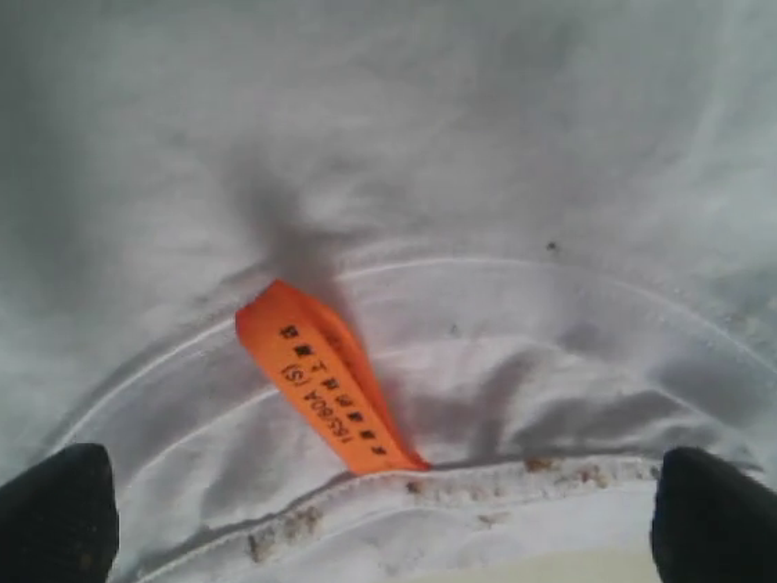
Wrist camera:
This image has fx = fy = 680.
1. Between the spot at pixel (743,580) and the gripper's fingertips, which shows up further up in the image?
The gripper's fingertips.
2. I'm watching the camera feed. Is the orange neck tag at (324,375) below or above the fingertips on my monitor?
Above.
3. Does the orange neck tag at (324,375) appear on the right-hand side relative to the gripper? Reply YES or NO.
NO.
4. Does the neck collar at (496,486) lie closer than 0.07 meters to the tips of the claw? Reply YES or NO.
YES.
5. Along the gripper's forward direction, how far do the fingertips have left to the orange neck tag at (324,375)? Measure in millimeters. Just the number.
13
